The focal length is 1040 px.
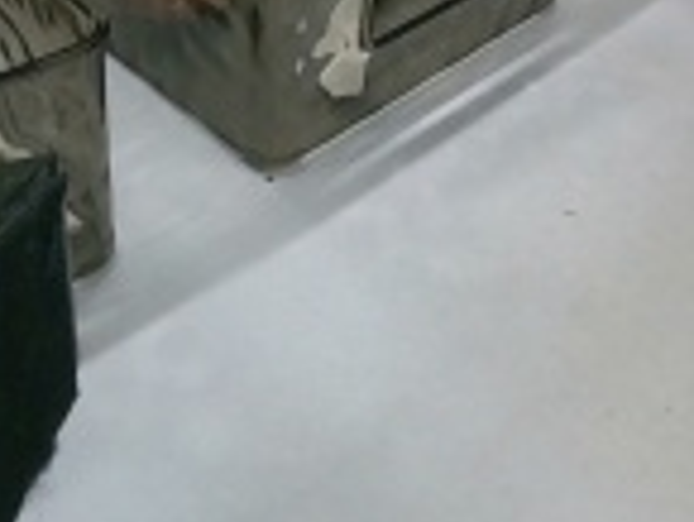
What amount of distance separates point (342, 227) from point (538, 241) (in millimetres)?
57

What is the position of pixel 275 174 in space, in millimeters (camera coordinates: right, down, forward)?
(-21, -26, 310)

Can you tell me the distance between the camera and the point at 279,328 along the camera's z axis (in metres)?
0.273

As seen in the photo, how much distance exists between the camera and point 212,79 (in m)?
0.300

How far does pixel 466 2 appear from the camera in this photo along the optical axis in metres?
0.328

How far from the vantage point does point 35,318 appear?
88 millimetres

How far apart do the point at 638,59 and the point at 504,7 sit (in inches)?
2.14

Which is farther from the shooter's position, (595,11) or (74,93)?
(595,11)

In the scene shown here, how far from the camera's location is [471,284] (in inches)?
11.35

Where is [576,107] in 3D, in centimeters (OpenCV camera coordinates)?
(7.8, -5.2, 34.4)

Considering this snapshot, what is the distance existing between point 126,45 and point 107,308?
0.322 ft

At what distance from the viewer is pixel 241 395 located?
26.0cm

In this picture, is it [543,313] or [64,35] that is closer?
[64,35]

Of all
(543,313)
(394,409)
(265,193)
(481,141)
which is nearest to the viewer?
(394,409)

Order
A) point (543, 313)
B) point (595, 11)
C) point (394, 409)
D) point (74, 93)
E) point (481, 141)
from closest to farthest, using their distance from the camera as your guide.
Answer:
point (74, 93) → point (394, 409) → point (543, 313) → point (481, 141) → point (595, 11)

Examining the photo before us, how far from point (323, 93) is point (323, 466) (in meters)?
0.109

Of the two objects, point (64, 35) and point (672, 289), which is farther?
point (672, 289)

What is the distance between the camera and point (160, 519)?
0.237m

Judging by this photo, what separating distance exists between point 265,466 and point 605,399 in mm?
88

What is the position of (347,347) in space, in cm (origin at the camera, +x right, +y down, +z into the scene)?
(0.0, 2.2, 27.1)

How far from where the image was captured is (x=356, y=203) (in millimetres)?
305

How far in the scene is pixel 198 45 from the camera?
0.971 ft

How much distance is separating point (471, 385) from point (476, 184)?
0.073 m
